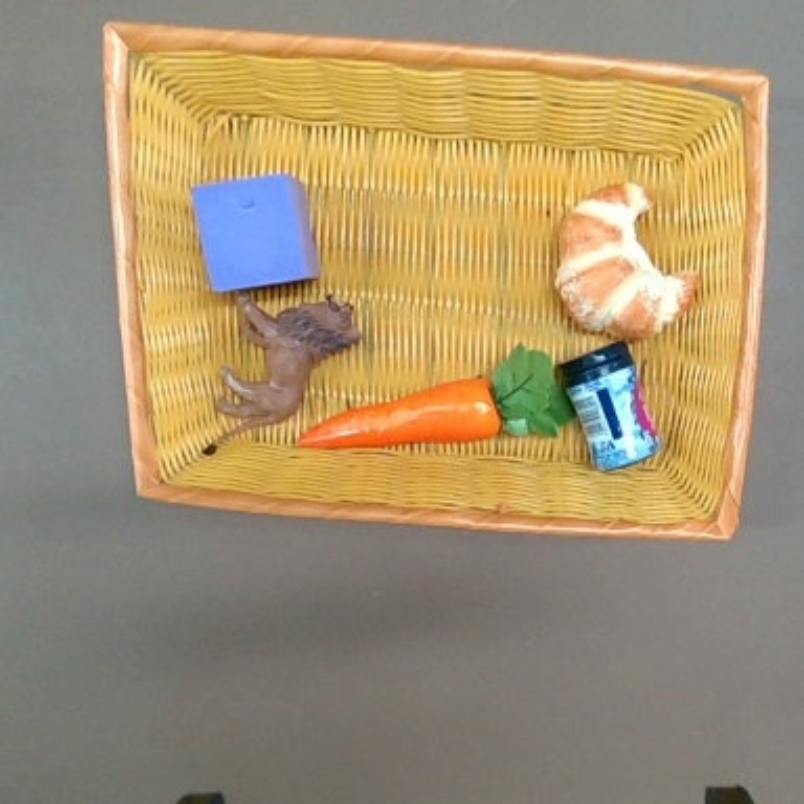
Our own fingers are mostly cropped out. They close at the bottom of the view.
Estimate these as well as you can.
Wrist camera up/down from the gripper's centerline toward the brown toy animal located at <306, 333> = up
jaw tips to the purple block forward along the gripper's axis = 0.35 m
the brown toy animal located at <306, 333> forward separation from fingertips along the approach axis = 0.39 m
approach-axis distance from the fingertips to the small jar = 0.38 m
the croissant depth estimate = 0.52 m
